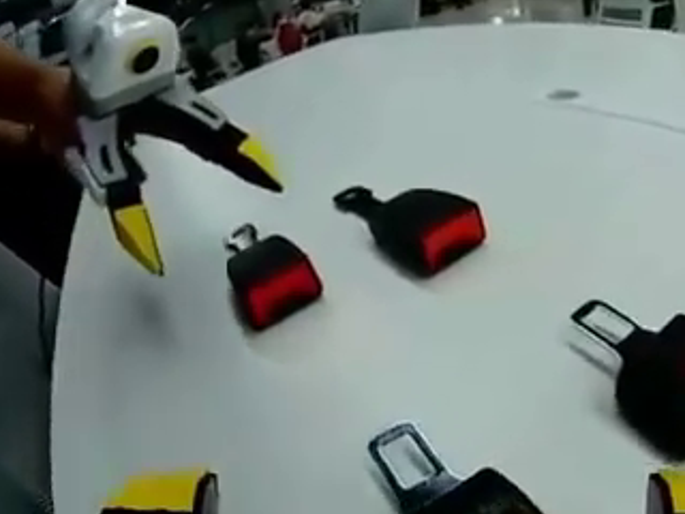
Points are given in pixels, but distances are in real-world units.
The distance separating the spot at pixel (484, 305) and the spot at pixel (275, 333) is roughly 12.6 cm.
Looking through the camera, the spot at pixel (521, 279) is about 24.4 cm away.
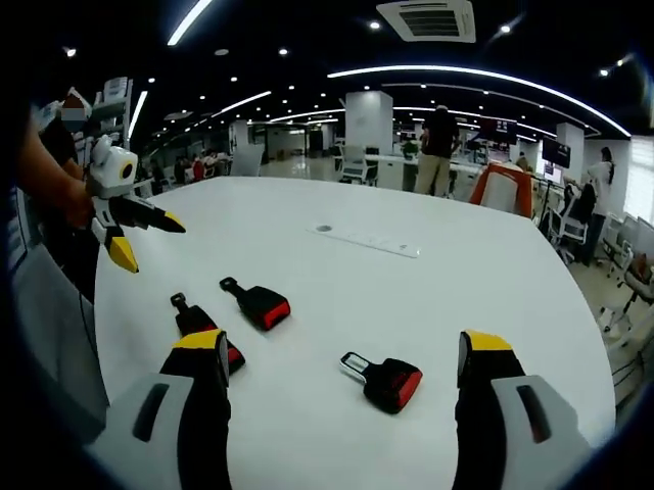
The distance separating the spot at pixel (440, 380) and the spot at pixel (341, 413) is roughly 11.7 cm.
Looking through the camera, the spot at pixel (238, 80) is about 376.9 cm away.
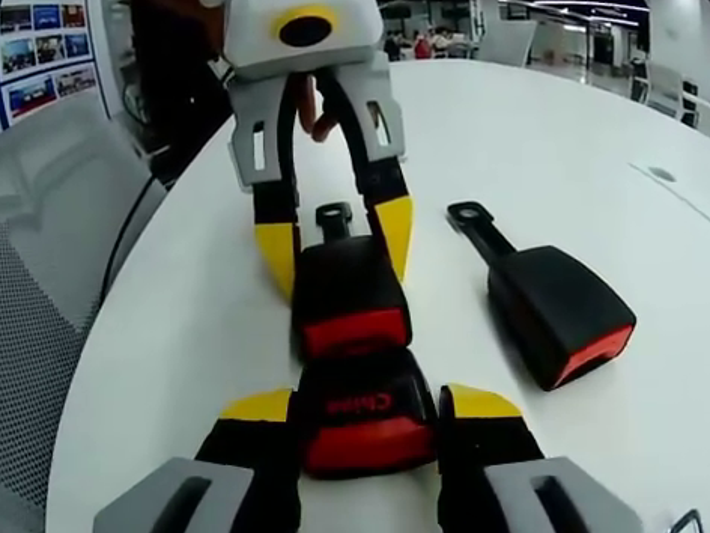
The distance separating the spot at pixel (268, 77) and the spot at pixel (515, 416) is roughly 18.5 cm.
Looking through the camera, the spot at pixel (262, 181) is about 16.1 cm away.
